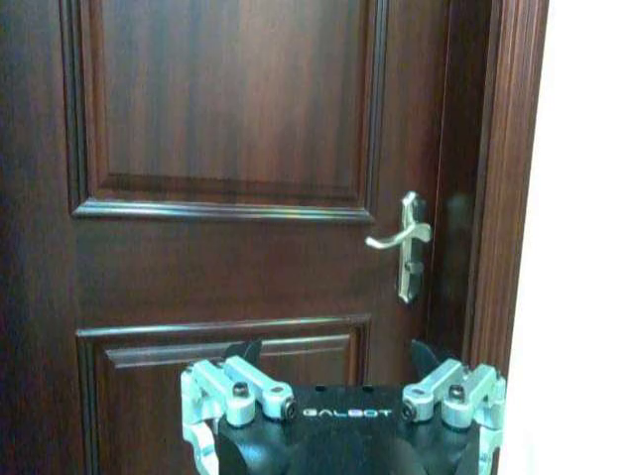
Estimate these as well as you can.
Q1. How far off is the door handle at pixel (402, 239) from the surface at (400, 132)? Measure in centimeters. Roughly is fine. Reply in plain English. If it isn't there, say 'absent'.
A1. The Euclidean distance from the surface at (400, 132) to the door handle at pixel (402, 239) measures 13 centimeters.

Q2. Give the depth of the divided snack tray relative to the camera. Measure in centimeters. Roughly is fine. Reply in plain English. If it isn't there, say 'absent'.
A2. absent

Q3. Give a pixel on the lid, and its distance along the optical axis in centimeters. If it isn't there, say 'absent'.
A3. absent

